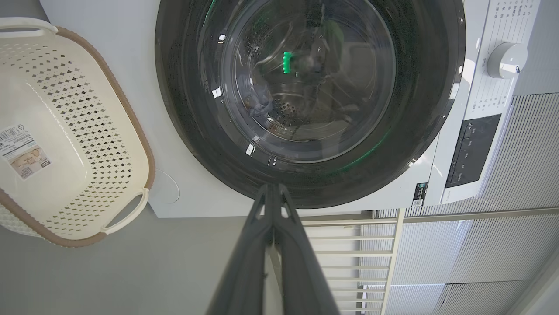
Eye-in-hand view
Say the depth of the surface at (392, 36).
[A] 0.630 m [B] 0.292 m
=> [B] 0.292 m
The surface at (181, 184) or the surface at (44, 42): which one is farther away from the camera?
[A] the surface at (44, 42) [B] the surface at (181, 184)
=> [B] the surface at (181, 184)
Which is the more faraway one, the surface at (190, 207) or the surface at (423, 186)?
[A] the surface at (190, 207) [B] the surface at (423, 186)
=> [A] the surface at (190, 207)
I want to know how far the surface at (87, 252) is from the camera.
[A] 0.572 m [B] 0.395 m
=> [B] 0.395 m
